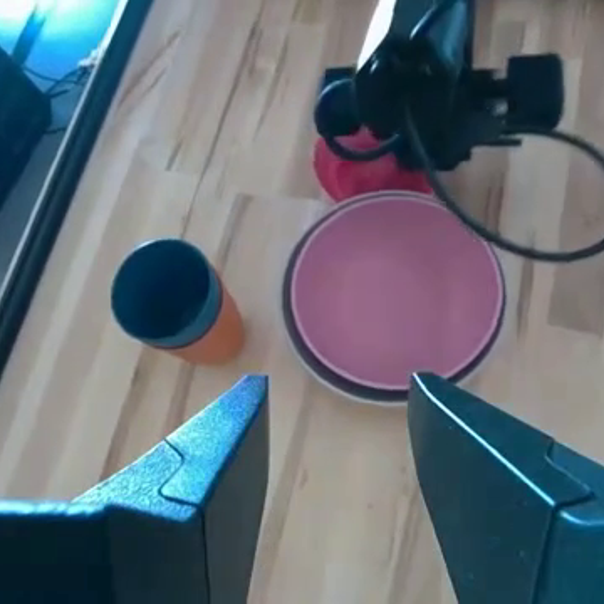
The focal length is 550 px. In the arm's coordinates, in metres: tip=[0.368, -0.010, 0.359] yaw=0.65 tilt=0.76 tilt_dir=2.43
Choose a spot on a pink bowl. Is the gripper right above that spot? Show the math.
Pink bowl: pixel (395, 301)
Going straight down, the gripper lands at: (379, 497)
Error right in the picture ≈ 0.025 m
Error up in the picture ≈ 0.145 m
Picture right, in the arm's axes = (cos(yaw), sin(yaw)) = (cos(0.65), sin(0.65)) = (0.796, 0.605)
Picture up, in the arm's axes = (-sin(yaw), cos(yaw)) = (-0.605, 0.796)
Move = error right · picture right + error up · picture up = 0.025 · (0.796, 0.605) + 0.145 · (-0.605, 0.796) = (-0.068, 0.131) m
Goal = tip + move = (0.368, -0.010) + (-0.068, 0.131) = (0.300, 0.121) m
Distance to move = √((-0.068)² + 0.131²) = 0.148 m
Lined up (within 0.02 m)? 0.148 ≥ 0.02, so no
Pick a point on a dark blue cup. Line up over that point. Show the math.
Dark blue cup: pixel (161, 289)
Going straight down, the gripper lands at: (379, 497)
Error right in the picture ≈ -0.157 m
Error up in the picture ≈ 0.154 m
Picture right, in the arm's axes = (cos(yaw), sin(yaw)) = (cos(0.65), sin(0.65)) = (0.796, 0.605)
Picture up, in the arm's axes = (-sin(yaw), cos(yaw)) = (-0.605, 0.796)
Move = error right · picture right + error up · picture up = -0.157 · (0.796, 0.605) + 0.154 · (-0.605, 0.796) = (-0.218, 0.028) m
Goal = tip + move = (0.368, -0.010) + (-0.218, 0.028) = (0.150, 0.018) m
Distance to move = √((-0.218)² + 0.028²) = 0.220 m
Lined up before moving (within 0.02 m)? 0.220 ≥ 0.02, so no
